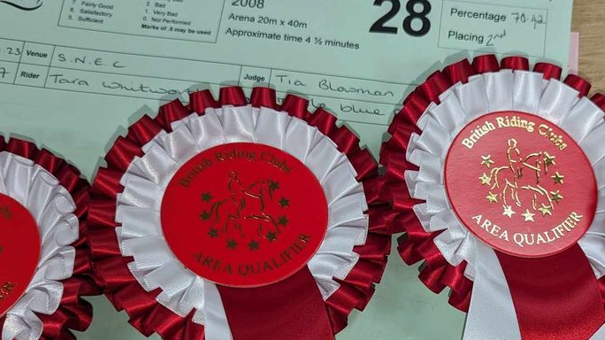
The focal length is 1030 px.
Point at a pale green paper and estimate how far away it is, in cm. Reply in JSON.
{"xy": [195, 43], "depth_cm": 37.1}
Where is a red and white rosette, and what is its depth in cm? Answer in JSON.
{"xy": [504, 247], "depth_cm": 33.7}
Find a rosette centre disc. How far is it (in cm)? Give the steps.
Pixel: (244, 214)
Endpoints: (161, 214), (327, 214)
Size in pixels = 327 − 161 = 166 px
Physical size ≈ 5.4 cm
Distance from the camera = focal length × physical size ÷ size in pixels = 1030 × 5.4 ÷ 166 = 33.5 cm
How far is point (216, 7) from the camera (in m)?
0.376
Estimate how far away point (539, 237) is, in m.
0.338
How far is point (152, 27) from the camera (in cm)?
37.2
